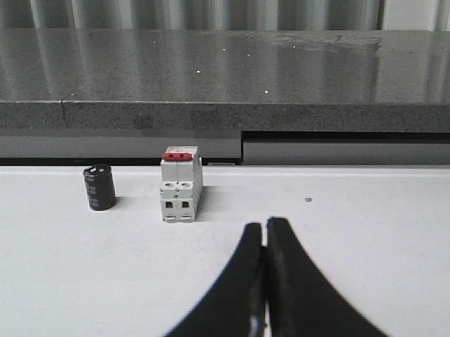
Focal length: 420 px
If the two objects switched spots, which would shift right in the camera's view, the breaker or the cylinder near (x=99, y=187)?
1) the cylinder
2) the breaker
1)
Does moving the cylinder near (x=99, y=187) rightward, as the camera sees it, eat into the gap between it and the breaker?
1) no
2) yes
2)
